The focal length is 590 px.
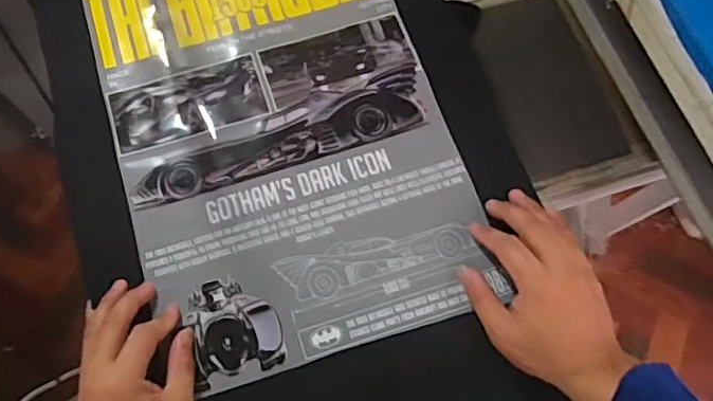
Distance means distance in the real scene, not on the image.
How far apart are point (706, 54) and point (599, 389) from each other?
26.4 cm

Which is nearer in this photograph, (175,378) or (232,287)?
(175,378)

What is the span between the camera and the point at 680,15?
1.576 ft

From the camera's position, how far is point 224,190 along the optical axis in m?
0.53

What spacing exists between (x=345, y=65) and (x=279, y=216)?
16.7 centimetres

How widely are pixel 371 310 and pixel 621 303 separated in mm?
1215

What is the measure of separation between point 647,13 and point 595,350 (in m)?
0.28

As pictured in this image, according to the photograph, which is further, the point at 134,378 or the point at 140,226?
the point at 140,226

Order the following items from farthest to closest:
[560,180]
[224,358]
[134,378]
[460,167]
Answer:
[560,180] > [460,167] > [224,358] > [134,378]

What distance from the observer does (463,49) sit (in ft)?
2.04

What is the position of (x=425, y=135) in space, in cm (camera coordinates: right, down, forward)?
(6.3, -6.1, 56.0)

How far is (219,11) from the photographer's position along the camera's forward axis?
58.5 centimetres

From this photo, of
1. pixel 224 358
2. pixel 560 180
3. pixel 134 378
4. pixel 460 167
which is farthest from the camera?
pixel 560 180

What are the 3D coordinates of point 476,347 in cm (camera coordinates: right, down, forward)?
(9.5, 11.9, 50.1)

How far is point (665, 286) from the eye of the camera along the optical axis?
1.49 m

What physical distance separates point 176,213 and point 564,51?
19.24 inches

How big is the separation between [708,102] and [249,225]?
38.0 cm

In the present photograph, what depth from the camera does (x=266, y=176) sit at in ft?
1.76

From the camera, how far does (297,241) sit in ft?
1.71

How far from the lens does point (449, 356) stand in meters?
0.51

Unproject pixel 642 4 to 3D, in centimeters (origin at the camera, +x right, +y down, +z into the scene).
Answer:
(23.4, -16.3, 50.5)

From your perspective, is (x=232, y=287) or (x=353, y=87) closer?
(x=232, y=287)

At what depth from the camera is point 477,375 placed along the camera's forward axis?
496 mm
